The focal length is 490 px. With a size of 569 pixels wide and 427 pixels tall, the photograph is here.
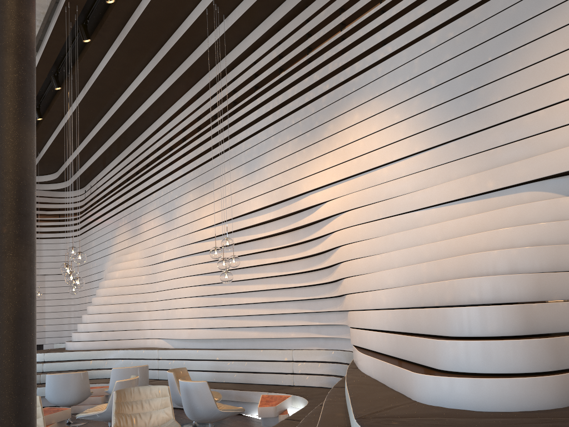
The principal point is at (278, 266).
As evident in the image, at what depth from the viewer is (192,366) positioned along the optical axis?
8292mm

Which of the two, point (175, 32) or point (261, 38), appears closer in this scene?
point (261, 38)

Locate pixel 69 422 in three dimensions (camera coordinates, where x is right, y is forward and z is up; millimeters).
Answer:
(-3034, 7109, -2267)

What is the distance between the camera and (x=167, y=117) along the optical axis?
9.32m

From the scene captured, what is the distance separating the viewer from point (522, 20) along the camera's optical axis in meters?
3.81

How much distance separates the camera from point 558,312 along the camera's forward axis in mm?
2759

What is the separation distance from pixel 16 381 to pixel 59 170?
490 inches

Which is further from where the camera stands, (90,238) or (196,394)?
(90,238)

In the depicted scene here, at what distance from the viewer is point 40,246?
14.1m

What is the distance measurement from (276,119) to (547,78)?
3.44 m

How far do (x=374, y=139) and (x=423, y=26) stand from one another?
1098 millimetres

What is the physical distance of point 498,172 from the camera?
3.88 meters

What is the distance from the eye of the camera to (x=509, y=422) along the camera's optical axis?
7.19ft

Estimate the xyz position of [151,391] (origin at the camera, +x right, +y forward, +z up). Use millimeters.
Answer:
(-1334, 5128, -1304)

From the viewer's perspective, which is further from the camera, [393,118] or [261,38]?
[261,38]

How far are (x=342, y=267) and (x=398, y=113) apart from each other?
172 centimetres

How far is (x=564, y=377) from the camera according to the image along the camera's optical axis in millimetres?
2473

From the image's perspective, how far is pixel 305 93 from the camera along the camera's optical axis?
6093 mm

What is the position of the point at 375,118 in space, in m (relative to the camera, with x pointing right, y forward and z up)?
(0.99, 5.00, 1.51)

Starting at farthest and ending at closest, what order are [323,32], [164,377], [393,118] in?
[164,377] > [323,32] > [393,118]

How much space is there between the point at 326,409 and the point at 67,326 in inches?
482

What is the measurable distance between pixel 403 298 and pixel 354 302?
115 cm

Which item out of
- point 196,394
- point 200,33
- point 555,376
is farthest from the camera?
point 200,33
